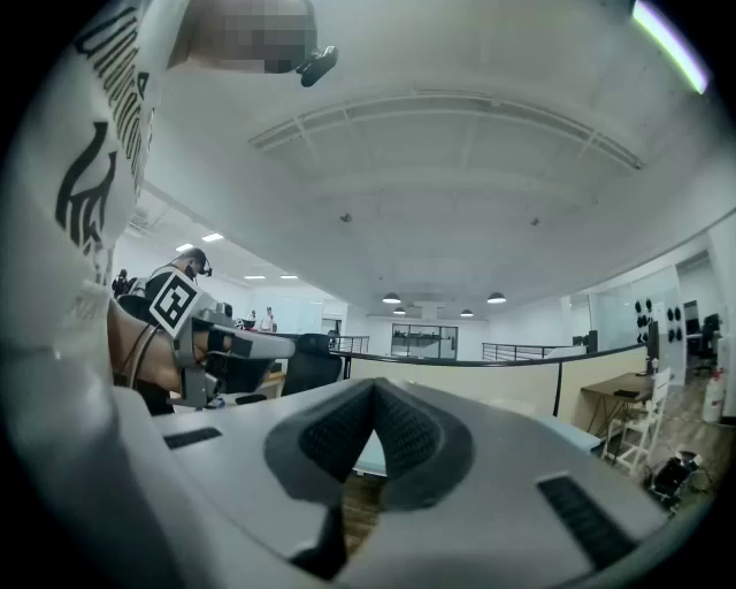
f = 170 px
The surface at (x=457, y=198) or the surface at (x=462, y=377): which one is farther away from the camera?
surface at (x=457, y=198)
How far is the surface at (x=457, y=198) away from the surface at (x=386, y=170), in m? Just the number.
1.35
If I'm looking through this camera, how far away is the surface at (x=485, y=334), in m? Just the number.
6.90
How far off is the surface at (x=368, y=189) from whoever took this picture, in m? Just the number.
2.78
What is the depth value of the surface at (x=386, y=170), in m? Just the number.
2.42
In terms of distance to the camera, which is greater: the surface at (x=396, y=213) or the surface at (x=286, y=138)?
surface at (x=396, y=213)
